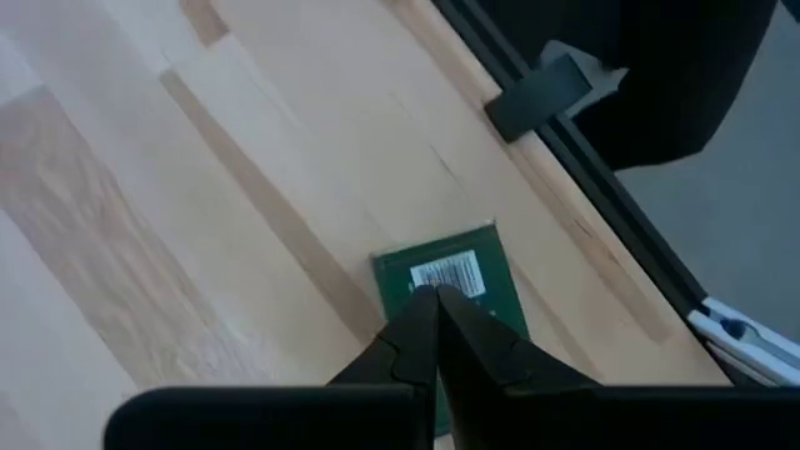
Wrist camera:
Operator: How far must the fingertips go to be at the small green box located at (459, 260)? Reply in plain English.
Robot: The straight-line distance between the gripper tips and the small green box located at (459, 260) is 0.065 metres.
